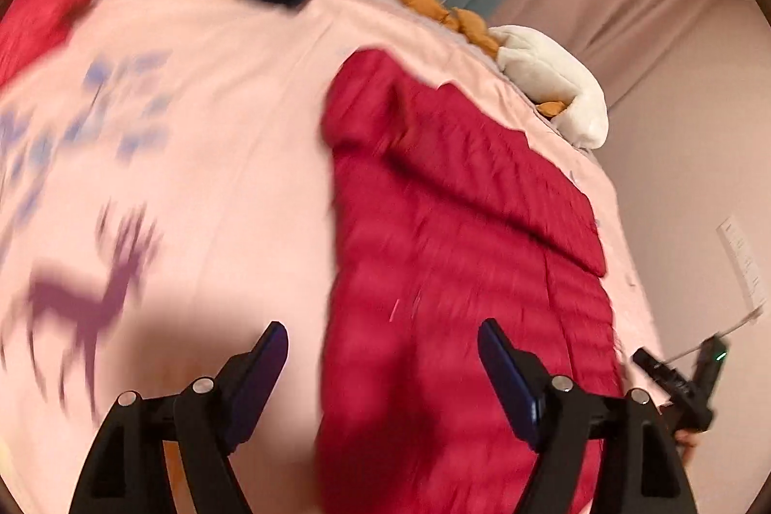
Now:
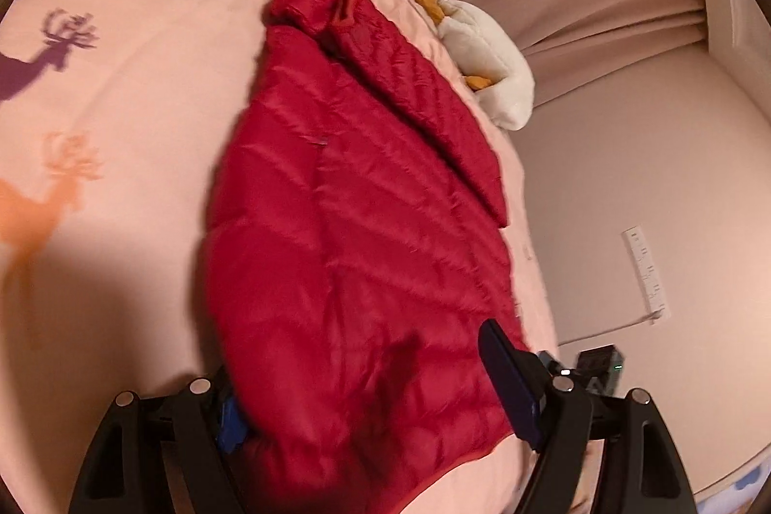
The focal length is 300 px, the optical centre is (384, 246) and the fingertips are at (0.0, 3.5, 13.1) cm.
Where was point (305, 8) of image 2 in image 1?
[362, 127]
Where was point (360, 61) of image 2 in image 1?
[435, 177]
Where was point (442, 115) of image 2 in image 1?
[527, 198]
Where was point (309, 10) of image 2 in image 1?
[366, 126]
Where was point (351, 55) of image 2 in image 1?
[424, 173]
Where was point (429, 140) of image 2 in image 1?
[519, 228]
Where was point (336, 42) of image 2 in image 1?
[405, 163]
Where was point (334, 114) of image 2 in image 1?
[422, 262]
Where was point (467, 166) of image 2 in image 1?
[560, 238]
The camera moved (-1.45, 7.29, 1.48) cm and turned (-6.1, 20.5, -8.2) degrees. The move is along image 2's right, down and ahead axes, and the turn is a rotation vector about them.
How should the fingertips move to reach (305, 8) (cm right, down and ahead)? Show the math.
Match in image 1: (362, 127)
Lens distortion: too large to triangulate
Depth: about 18.7 cm
Right of the camera: about -6.7 cm
Down from the camera: about -20.0 cm
Offset = (right, down, depth) - fingertips = (-6.7, -20.0, 18.7) - (0.0, 3.5, 13.1) = (-6.7, -23.5, 5.6) cm
Would closing now pinch that exact spot? no
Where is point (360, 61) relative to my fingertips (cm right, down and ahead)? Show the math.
Match in image 1: (435, 177)
Lens distortion: too large to triangulate
Depth: about 21.5 cm
Right of the camera: about -2.1 cm
Down from the camera: about -15.4 cm
Offset = (right, down, depth) - fingertips = (-2.1, -15.4, 21.5) - (0.0, 3.5, 13.1) = (-2.1, -18.9, 8.4) cm
Would closing now pinch that exact spot? no
